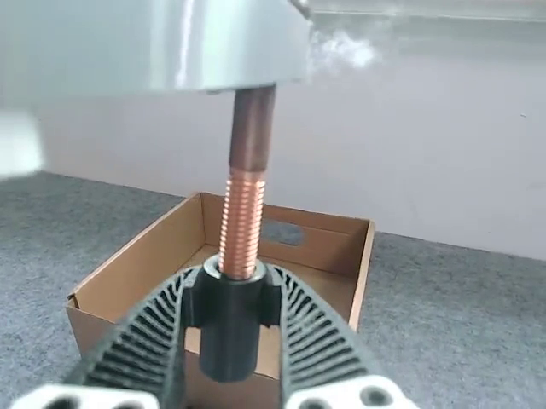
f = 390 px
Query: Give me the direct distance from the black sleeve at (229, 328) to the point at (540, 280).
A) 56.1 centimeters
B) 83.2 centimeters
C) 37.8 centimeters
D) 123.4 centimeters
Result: C)
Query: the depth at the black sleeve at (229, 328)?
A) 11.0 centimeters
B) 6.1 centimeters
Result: A)
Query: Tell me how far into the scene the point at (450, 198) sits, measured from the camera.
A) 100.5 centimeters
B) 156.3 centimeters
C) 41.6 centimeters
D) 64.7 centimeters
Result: C)
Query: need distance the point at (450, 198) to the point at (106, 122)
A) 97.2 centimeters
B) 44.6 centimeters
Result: B)
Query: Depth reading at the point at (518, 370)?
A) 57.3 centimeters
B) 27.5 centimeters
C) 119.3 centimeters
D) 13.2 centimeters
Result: B)
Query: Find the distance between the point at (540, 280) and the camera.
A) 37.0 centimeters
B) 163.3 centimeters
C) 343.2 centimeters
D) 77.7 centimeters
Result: A)
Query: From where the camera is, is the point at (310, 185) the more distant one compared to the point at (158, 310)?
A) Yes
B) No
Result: A)
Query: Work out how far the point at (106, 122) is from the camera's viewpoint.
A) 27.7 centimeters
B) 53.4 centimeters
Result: B)
